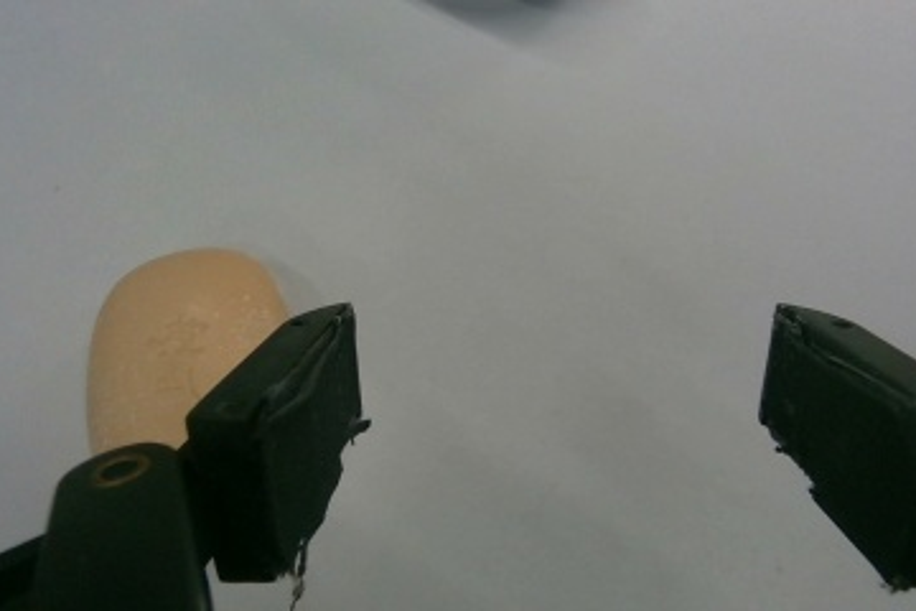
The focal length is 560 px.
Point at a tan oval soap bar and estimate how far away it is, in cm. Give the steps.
Pixel: (189, 311)
Edges: (90, 434), (240, 254)
Size in the image = √((240 − 90)² + (434 − 254)²) = 234 px
Real size ≈ 6.6 cm
Depth = focal length × real size ÷ size in the image = 560 × 6.6 ÷ 234 = 15.8 cm
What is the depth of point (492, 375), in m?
0.19
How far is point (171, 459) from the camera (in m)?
0.06
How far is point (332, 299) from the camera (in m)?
0.20
